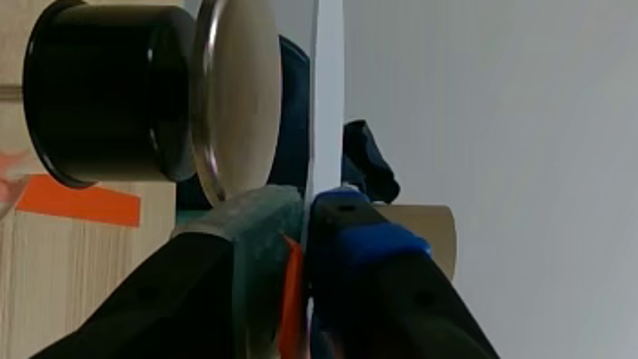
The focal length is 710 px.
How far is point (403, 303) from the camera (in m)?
0.09
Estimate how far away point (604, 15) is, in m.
1.01
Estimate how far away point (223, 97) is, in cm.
12.9
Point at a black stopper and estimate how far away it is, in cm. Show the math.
Pixel: (106, 66)
Edge pixels: (107, 6), (107, 180)
Apparent size = 180 - 6 = 174 px
Physical size ~ 3.4 cm
Distance from the camera = focal length * physical size / apparent size = 710 * 3.4 / 174 = 13.9 cm
